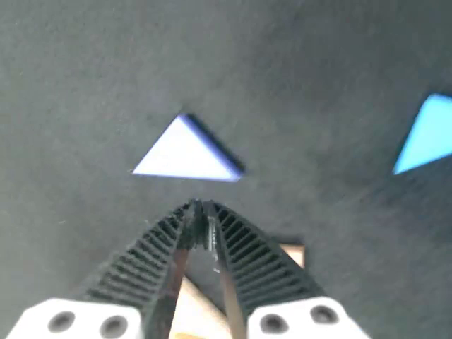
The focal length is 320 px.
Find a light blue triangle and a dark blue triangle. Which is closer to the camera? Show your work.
Light blue triangle: pixel (427, 134), depth ≈ 14.2 cm
Dark blue triangle: pixel (187, 152), depth ≈ 19.0 cm
Comparison: 14.2 < 19.0
Answer: light blue triangle
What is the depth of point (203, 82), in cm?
18.2
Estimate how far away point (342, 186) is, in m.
0.168
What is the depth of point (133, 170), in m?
0.216
